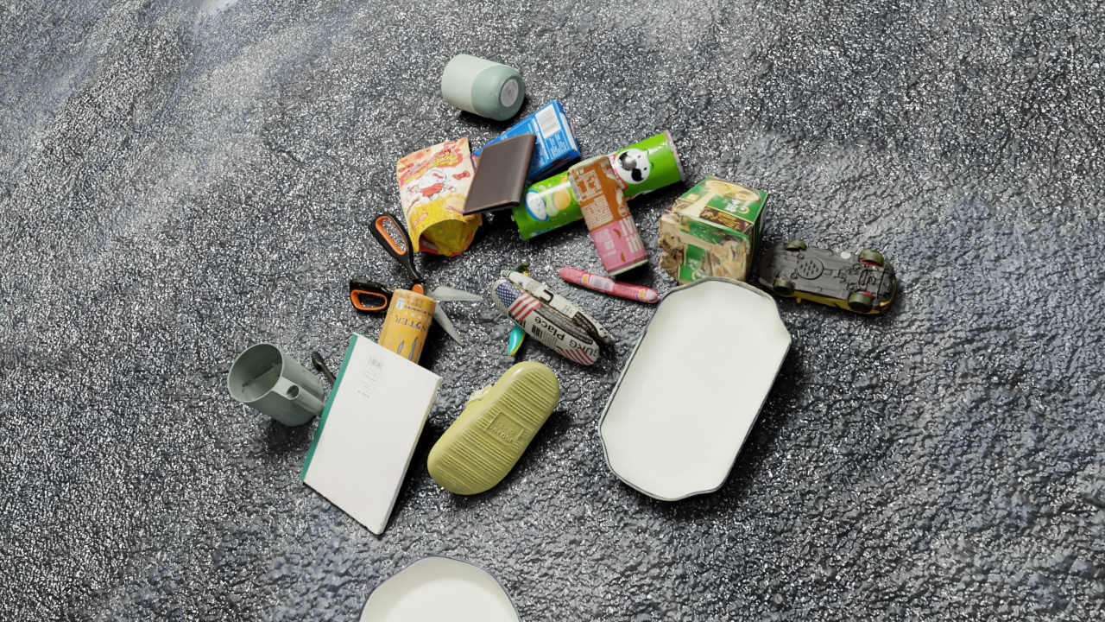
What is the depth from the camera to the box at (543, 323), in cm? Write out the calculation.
Edges: (493, 282), (600, 356)
Physical span across the view ≈ 16.1 cm
Span in the image = sqrt((600 - 493)^2 + (356 - 282)^2) = 130 px
Focal length ≈ 790 px
Depth = focal length * physical span / span in the image = 790 * 16.1 / 130 = 97.8 cm
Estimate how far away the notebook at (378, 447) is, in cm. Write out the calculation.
Edges: (397, 354), (339, 508)
Physical span across the view ≈ 20.7 cm
Span in the image = sqrt((397 - 339)^2 + (508 - 354)^2) = 165 px
Depth = focal length * physical span / span in the image = 790 * 20.7 / 165 = 99.1 cm
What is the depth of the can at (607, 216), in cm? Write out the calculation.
Edges: (587, 159), (628, 271)
Physical span across the view ≈ 15.1 cm
Span in the image = sqrt((628 - 587)^2 + (271 - 159)^2) = 119 px
Depth = focal length * physical span / span in the image = 790 * 15.1 / 119 = 100.2 cm
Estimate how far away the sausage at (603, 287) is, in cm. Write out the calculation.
Edges: (558, 272), (659, 299)
Physical span across the view ≈ 13.5 cm
Span in the image = sqrt((659 - 558)^2 + (299 - 272)^2) = 105 px
Depth = focal length * physical span / span in the image = 790 * 13.5 / 105 = 101.6 cm
